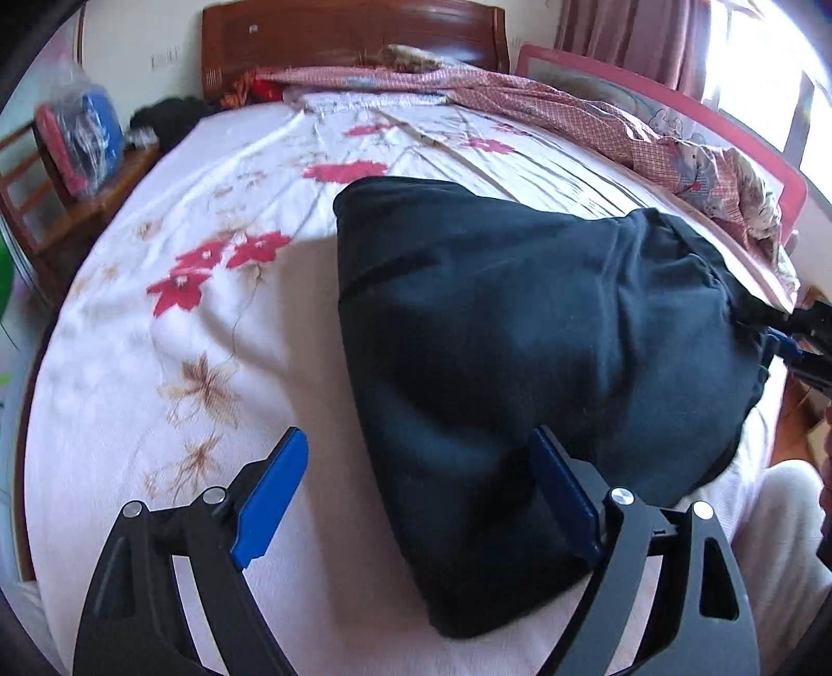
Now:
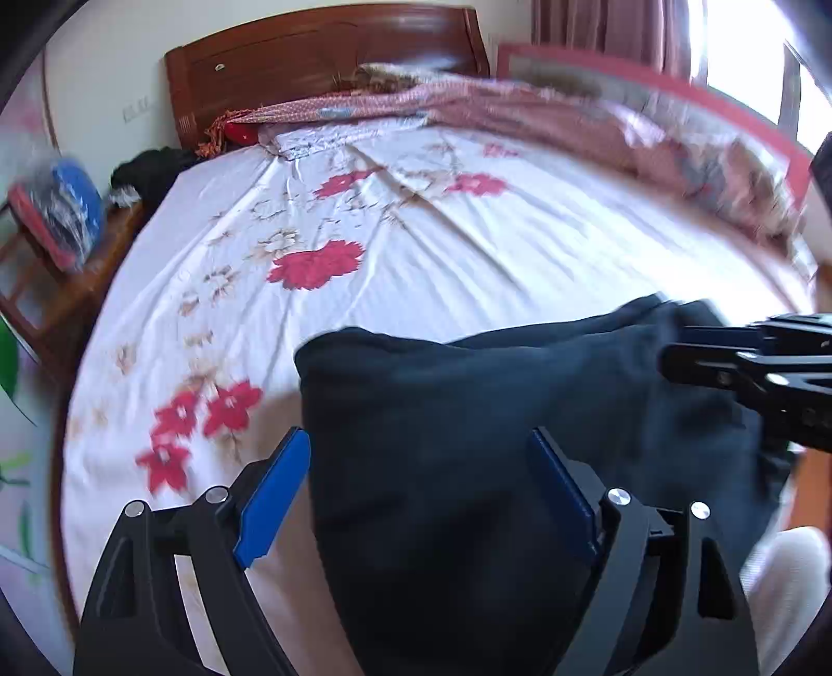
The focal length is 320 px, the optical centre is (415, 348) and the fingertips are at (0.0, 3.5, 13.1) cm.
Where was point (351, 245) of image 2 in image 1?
[377, 164]
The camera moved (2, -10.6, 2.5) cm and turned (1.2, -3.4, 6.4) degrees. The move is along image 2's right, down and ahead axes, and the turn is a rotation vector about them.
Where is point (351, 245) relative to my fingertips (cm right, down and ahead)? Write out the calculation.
In image 1: (377, 164)
Lens distortion: too large to triangulate
Depth by eye ≈ 33.6 cm
Right of the camera ≈ -7.1 cm
Down from the camera ≈ -11.4 cm
From the fingertips = (right, down, depth) - fingertips = (-7.1, -11.4, 33.6) - (0.0, 3.5, 13.1) = (-7.1, -14.9, 20.5) cm
Between the fingers? no
